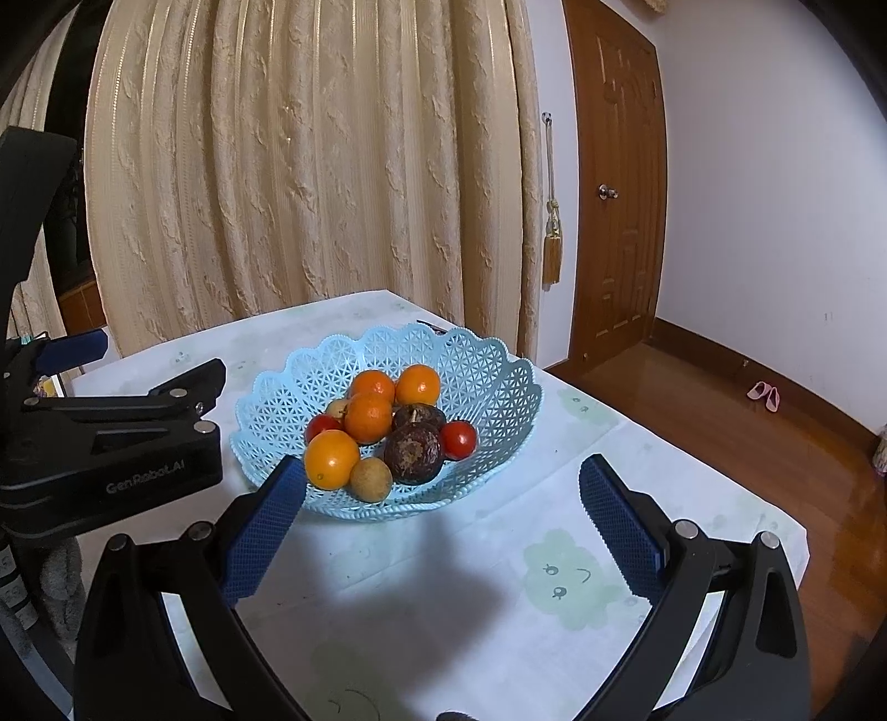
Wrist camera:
The span of the dark fruit at (414, 454) from edge to edge is 3.8cm.
The segment joining the tomato at (457, 434) and the light blue lattice basket at (488, 389) has a length of 6.0cm.
